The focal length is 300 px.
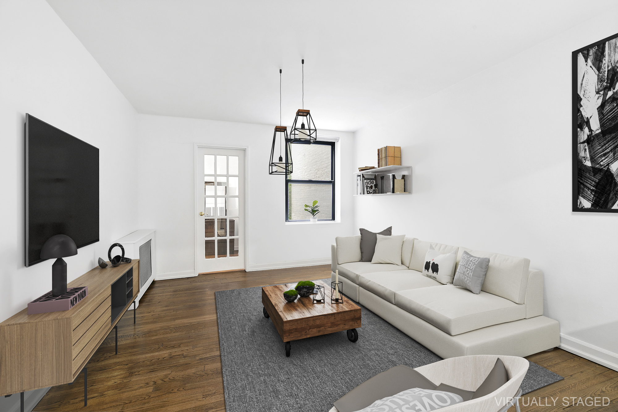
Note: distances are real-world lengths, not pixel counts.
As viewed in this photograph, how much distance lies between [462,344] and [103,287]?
2.60 metres

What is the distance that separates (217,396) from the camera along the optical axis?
192 centimetres

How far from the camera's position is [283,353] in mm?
2420

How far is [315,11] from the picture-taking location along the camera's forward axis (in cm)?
219

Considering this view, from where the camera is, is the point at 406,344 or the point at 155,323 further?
the point at 155,323

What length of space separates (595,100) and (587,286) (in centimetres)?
143

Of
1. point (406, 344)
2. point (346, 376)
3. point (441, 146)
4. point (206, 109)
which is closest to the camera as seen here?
point (346, 376)

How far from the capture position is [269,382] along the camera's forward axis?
2.04m

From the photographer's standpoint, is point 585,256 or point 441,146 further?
point 441,146

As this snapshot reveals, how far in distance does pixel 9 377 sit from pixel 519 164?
3.94 metres

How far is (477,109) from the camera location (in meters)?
3.28

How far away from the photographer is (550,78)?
257 centimetres

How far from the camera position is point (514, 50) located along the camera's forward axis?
2775 millimetres

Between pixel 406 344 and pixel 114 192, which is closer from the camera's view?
pixel 406 344

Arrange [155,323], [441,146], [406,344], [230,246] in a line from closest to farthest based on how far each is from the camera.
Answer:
1. [406,344]
2. [155,323]
3. [441,146]
4. [230,246]

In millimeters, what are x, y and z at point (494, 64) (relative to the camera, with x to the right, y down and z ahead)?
(1891, -1442, 3049)

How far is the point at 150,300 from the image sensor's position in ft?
12.4

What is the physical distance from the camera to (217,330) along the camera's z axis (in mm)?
2898

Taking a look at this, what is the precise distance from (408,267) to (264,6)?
3.14 m

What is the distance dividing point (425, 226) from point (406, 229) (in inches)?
15.9

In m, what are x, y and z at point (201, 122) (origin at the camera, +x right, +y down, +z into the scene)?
(-1.78, -1.39, 4.97)

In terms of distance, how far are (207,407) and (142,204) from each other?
3.68 m

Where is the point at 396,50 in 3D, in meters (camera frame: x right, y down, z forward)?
(0.81, -1.44, 2.77)
